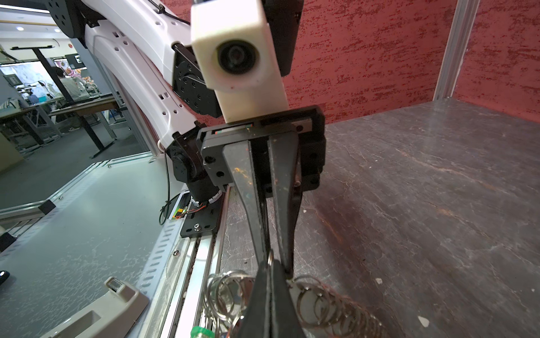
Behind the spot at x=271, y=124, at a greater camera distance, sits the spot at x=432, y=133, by 32.0 centimetres.
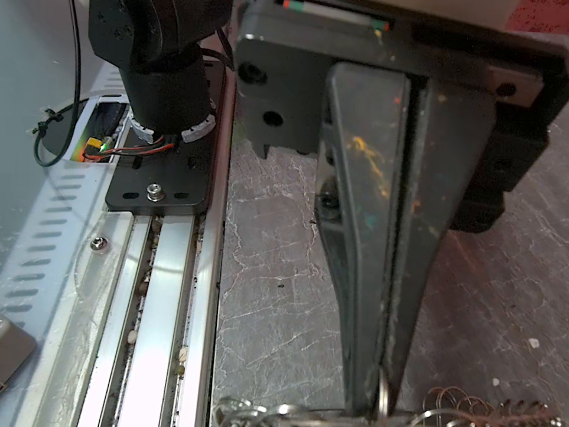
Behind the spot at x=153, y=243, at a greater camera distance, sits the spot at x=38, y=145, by 6.1 centimetres.
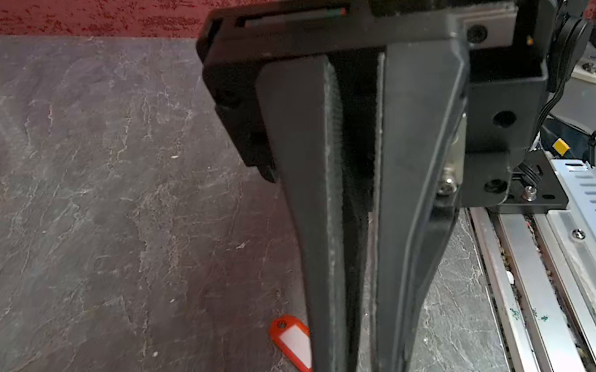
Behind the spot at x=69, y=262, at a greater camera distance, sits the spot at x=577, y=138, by 6.0 centimetres.
